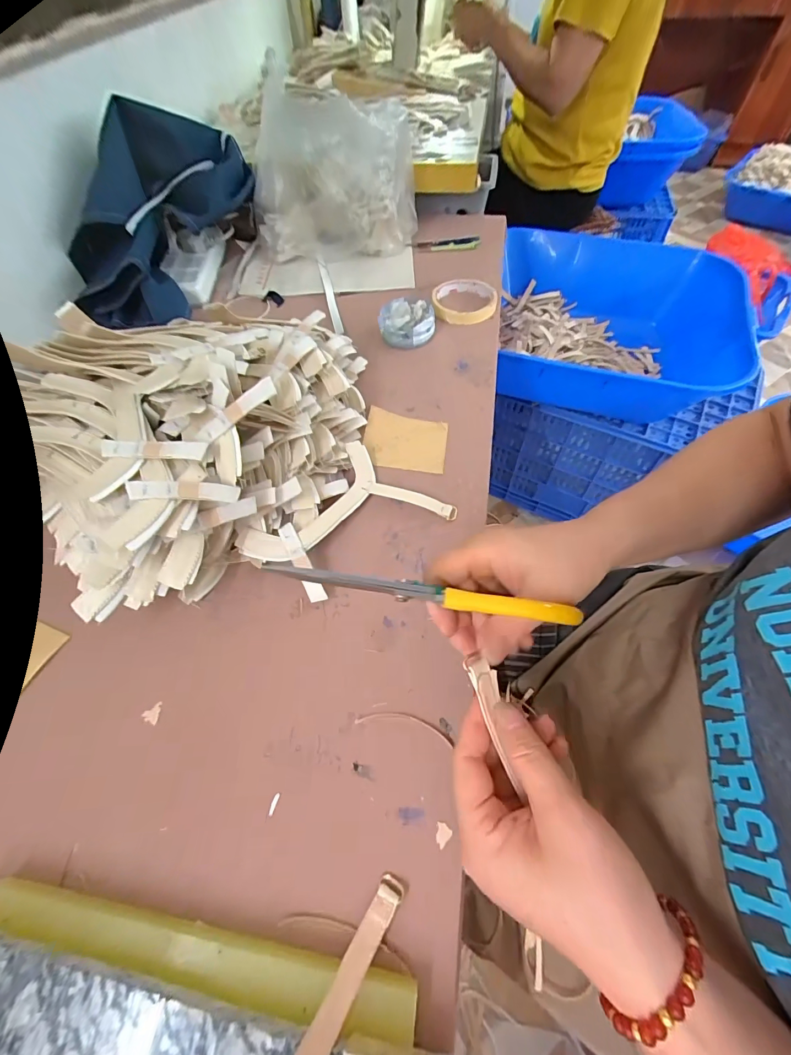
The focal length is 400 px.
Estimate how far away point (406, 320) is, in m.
0.513
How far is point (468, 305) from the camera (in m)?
0.555
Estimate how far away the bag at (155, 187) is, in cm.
54.9
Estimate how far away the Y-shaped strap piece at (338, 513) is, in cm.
36.4
